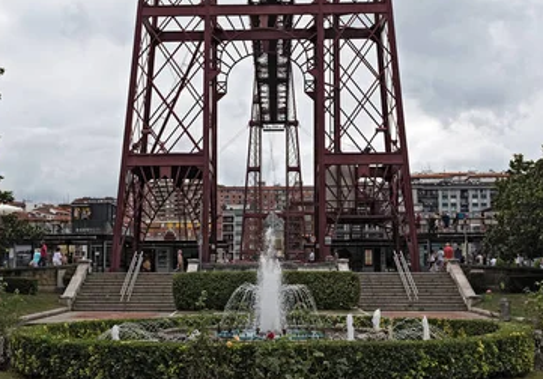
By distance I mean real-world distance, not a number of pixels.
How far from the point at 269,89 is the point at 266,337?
1607 inches

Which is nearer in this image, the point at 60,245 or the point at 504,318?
the point at 504,318

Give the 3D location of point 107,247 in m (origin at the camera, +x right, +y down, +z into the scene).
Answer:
(-11.41, 4.03, 50.11)

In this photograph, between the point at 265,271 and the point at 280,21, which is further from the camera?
the point at 280,21

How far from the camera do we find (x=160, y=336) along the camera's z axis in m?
14.5

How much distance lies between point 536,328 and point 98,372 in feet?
26.8

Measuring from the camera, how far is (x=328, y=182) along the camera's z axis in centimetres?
4076

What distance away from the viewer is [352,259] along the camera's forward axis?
45.7 meters

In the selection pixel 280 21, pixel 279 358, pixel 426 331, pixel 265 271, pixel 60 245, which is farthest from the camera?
pixel 60 245

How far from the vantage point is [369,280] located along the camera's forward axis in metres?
31.1

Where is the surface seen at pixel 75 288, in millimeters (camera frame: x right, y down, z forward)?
(-8138, 4102, 29972)

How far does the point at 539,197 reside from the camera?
3316 centimetres

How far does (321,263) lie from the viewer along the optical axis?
103 feet

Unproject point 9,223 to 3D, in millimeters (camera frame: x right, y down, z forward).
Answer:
(-15755, 2037, 43346)

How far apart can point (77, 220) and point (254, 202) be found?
13.8 metres

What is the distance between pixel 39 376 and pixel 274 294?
270 inches

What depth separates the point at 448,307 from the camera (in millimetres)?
28488

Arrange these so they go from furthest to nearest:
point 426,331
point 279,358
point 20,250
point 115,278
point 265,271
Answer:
1. point 20,250
2. point 115,278
3. point 265,271
4. point 426,331
5. point 279,358

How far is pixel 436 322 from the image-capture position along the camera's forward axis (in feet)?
53.1

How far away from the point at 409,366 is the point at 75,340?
5244 millimetres

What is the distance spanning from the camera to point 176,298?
27370mm

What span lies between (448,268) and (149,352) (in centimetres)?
2371

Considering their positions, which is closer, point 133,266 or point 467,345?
point 467,345
